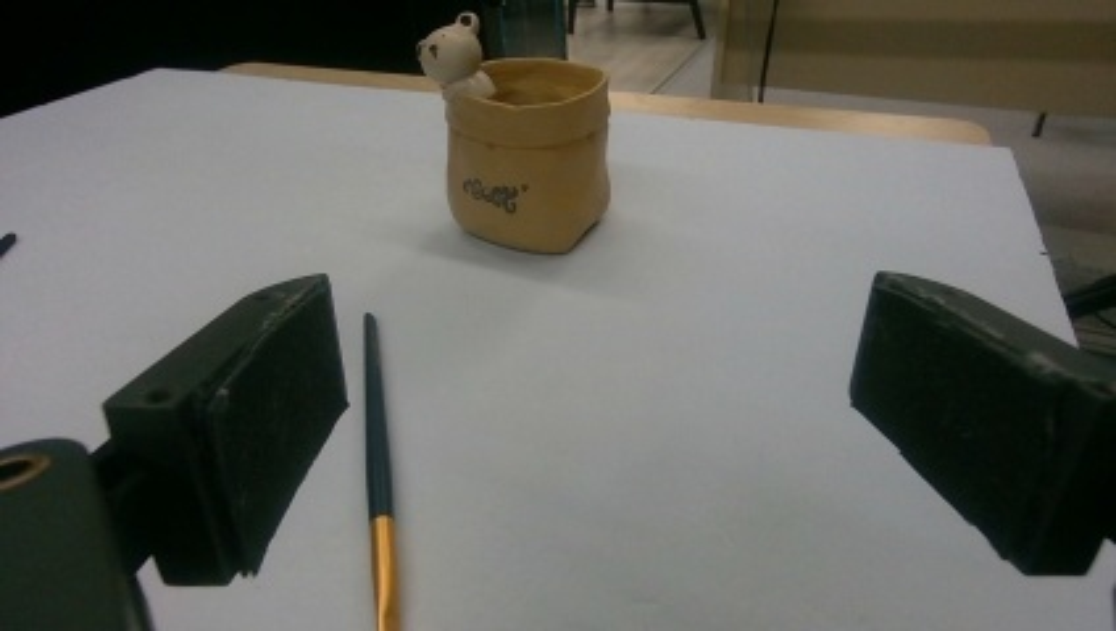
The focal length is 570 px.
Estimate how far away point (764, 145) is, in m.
0.374
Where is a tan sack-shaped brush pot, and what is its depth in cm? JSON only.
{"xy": [527, 135], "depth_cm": 25.0}
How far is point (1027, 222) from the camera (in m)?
0.281
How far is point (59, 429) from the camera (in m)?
0.218
